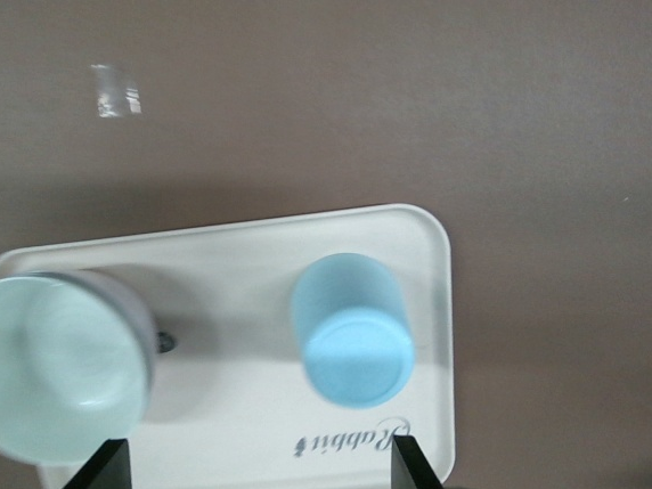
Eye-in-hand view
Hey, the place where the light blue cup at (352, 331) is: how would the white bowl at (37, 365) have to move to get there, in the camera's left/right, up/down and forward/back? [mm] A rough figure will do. right by 200, up by 32, back by 76
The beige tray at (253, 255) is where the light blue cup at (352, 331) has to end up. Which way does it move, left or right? left
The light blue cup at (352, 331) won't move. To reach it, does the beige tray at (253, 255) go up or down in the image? down
